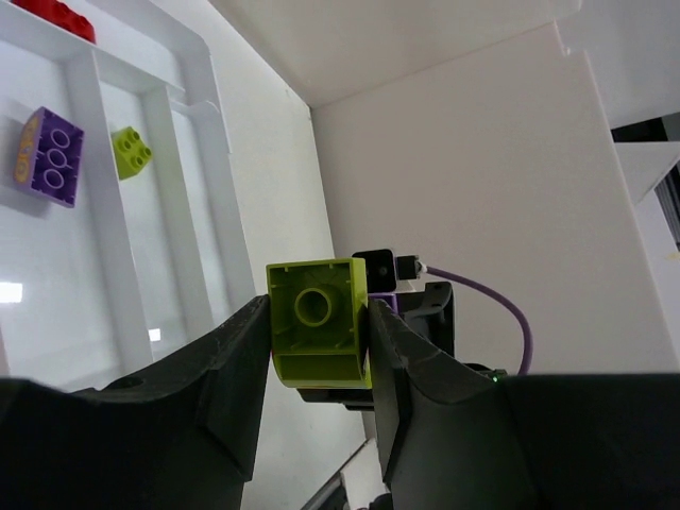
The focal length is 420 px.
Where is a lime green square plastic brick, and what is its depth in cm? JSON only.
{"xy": [317, 296], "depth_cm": 14.8}
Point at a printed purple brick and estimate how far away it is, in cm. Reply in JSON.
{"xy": [48, 162], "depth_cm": 27.7}
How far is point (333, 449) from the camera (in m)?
0.646
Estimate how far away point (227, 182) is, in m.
0.467
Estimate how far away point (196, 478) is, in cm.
6.7
